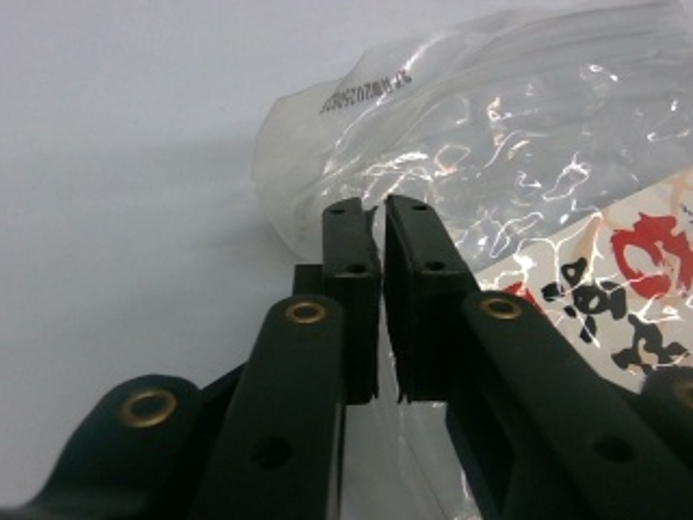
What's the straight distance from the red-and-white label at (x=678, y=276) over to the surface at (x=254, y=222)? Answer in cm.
10.0 cm
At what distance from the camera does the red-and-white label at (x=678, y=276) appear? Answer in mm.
107 mm
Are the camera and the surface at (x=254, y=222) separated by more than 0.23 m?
no
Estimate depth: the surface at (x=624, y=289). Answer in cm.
10.4 cm
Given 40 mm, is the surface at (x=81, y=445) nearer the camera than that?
no
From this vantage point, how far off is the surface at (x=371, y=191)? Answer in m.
0.117 m
